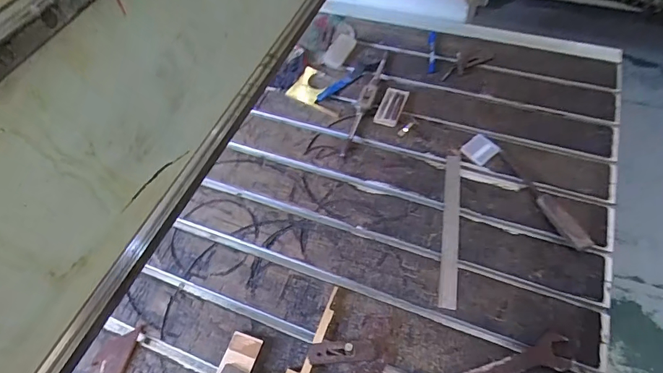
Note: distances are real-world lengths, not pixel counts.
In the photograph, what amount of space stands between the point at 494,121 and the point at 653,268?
1.038m

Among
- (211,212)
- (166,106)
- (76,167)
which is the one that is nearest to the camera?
(76,167)

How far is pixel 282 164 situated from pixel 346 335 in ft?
1.192

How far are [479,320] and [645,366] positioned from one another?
1015mm

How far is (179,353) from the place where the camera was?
632 millimetres

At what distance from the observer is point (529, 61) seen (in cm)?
95.1

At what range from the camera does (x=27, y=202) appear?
26.8 cm

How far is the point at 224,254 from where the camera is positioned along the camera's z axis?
71.3cm

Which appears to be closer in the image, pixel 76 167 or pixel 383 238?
pixel 76 167

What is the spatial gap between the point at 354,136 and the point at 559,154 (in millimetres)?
399

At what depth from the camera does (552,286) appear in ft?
2.112

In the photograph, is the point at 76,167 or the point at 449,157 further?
the point at 449,157

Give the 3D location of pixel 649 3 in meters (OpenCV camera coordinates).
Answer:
(1.348, -0.776, 1.716)

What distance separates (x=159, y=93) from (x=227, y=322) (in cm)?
42.3

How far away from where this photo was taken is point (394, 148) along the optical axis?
2.705 ft

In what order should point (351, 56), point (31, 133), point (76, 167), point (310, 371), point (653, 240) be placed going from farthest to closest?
point (653, 240), point (351, 56), point (310, 371), point (76, 167), point (31, 133)

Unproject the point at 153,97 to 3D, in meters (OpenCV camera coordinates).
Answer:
(-0.154, -0.077, 0.350)

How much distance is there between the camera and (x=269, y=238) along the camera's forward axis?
72.7 centimetres

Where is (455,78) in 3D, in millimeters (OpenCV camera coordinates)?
(283, -246, 924)

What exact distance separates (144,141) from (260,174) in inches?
18.03

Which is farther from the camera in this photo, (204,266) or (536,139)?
(536,139)

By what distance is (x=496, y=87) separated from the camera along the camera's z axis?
0.907 metres

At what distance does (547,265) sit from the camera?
659mm
